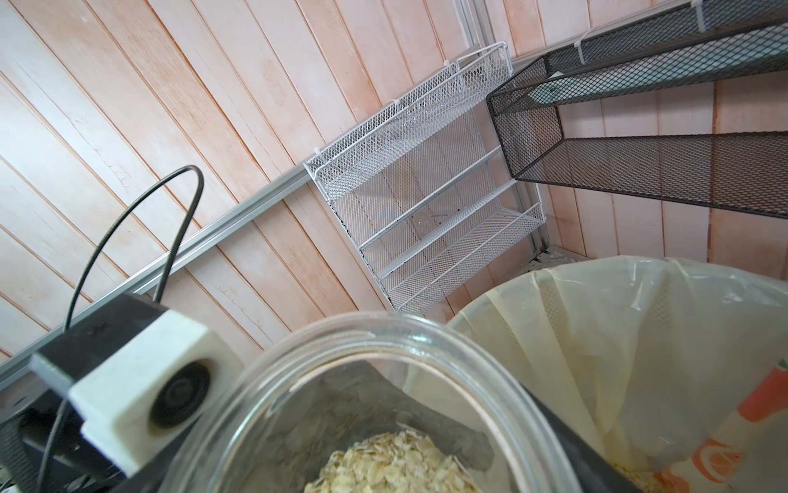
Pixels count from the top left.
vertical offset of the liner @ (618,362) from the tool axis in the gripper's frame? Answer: 10.6 cm down
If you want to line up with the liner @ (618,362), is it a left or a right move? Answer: Right
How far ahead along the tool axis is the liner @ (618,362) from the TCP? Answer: Approx. 11.0 cm
